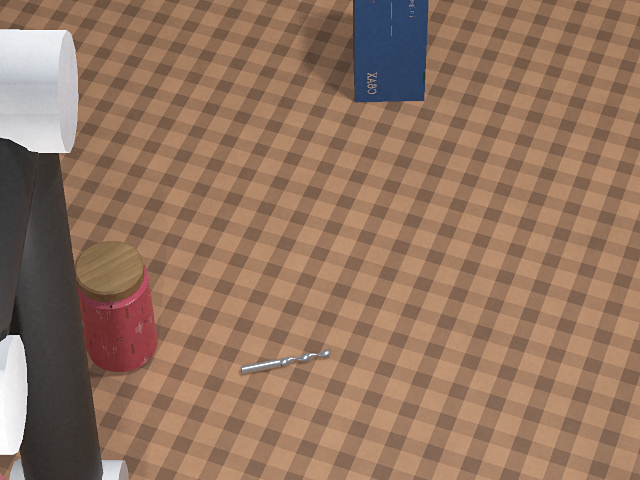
**Question:** Tell me whether point (333,340) is closer to the camera than point (14,265). (Y/N)
**Answer:** N

**Question:** What is the direct line distance between point (61,62) and the jar seen at (116,306)? Give it in centimetres. A rough figure will do. Digits only.
**Answer:** 49

**Question:** How far does the jar seen at (116,306) lie from the point of view of this shot? Give it in centimetres. A rough figure will do. Digits only.
**Answer:** 160

**Question:** Could you tell me how far apart point (14,265) and point (130,470) really are? Give it in centimetres. A rough figure will do. Digits only.
**Answer:** 48

**Question:** Please report the distance between the lens and point (93,316). Give it in centimetres. A rough figure will do. Digits only.
**Answer:** 161

**Question:** Range to point (61,62)? Give it in centimetres. A rough figure will do. Digits only.
**Answer:** 114

**Question:** Work out how far point (29,448) is from the camera's viewpoint. Give it in centimetres. A rough figure will do. Digits only.
**Answer:** 136

